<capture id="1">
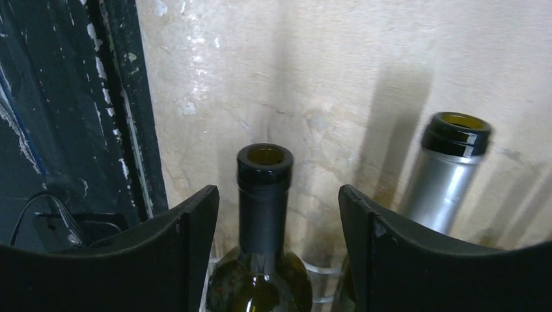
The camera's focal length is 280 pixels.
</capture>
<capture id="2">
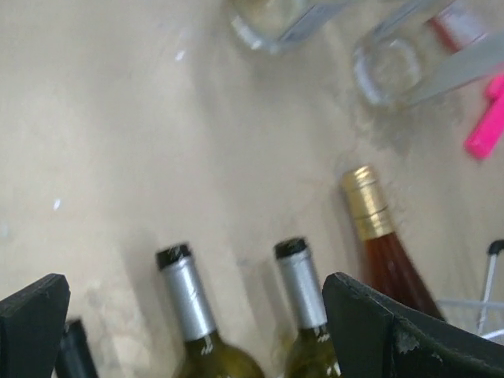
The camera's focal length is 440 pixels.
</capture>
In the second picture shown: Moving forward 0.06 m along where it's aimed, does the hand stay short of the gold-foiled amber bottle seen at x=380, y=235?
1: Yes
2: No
1
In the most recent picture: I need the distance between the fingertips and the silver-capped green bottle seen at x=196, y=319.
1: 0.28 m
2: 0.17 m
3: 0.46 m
2
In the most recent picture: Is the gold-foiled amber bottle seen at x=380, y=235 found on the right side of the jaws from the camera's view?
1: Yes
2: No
1
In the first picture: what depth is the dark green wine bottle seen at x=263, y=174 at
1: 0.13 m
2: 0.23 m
1
